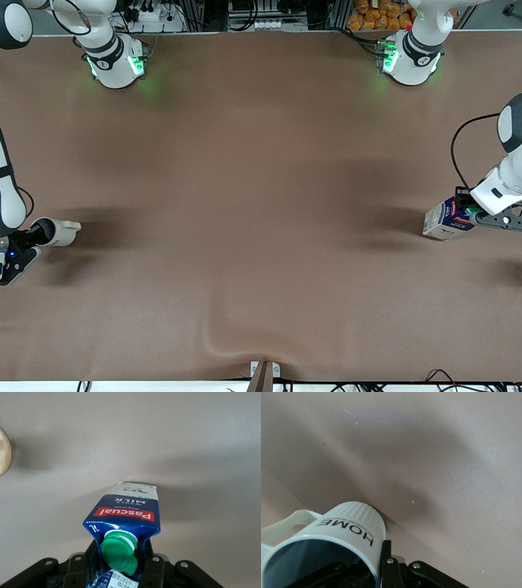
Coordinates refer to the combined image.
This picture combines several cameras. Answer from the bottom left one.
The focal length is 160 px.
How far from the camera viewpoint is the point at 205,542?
1.141 ft

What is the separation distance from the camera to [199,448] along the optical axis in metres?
0.312

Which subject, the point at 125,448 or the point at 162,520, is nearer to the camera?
the point at 125,448

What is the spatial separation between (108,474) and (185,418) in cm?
18.8

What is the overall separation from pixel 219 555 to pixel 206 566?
0.130 ft

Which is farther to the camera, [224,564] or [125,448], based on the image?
[224,564]

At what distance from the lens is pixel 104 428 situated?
12.53 inches

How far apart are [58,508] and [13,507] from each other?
112 mm

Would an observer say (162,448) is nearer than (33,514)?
Yes

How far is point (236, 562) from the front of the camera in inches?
13.81

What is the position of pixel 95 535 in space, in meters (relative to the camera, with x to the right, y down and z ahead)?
(-0.032, 0.038, 0.137)

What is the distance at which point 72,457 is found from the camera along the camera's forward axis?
334 millimetres

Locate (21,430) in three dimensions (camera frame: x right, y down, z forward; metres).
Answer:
(-0.235, -0.129, 0.332)

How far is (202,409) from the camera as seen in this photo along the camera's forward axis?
11.73 inches

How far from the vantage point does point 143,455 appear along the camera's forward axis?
1.059 ft

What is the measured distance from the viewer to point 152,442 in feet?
1.038

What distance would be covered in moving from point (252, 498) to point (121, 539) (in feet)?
1.059
